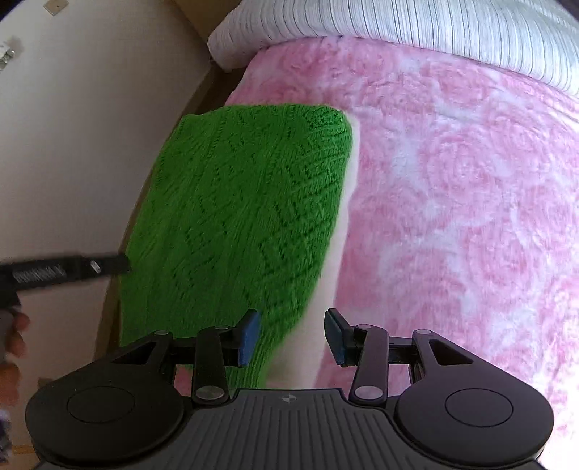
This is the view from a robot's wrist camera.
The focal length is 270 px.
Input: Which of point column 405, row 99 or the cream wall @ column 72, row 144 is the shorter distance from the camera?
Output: Point column 405, row 99.
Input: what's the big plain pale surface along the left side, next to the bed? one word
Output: wall
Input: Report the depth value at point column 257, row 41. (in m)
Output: 0.416 m.
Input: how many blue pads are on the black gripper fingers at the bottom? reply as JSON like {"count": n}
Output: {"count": 2}
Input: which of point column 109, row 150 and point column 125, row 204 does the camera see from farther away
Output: Point column 125, row 204.
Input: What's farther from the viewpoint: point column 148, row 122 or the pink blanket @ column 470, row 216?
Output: Point column 148, row 122.
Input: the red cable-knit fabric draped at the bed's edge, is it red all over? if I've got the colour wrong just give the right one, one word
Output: green
